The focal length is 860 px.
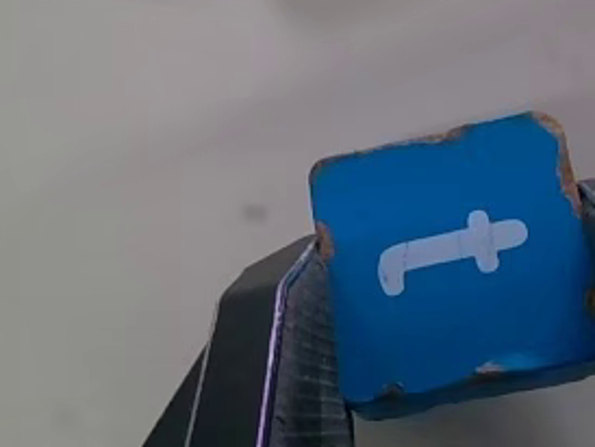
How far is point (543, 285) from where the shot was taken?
9.1cm

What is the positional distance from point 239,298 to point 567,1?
7.2 cm

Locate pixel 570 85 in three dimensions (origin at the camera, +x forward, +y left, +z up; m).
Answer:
(0.120, -0.039, 0.020)

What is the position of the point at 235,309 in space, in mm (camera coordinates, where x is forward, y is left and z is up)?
(83, 6, -8)

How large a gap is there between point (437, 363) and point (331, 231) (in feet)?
0.06

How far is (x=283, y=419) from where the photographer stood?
7.1 centimetres

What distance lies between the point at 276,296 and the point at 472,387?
0.02m

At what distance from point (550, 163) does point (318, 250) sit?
2.8 cm

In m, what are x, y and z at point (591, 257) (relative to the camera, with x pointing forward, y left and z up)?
(0.090, -0.032, -0.004)

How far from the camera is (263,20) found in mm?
133

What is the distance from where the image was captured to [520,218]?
0.307 feet

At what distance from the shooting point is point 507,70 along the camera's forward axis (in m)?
0.12

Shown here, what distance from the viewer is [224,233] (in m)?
0.12

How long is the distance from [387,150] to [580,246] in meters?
0.03

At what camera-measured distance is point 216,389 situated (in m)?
0.07

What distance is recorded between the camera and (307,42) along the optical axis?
131 millimetres

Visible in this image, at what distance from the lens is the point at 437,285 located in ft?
0.31
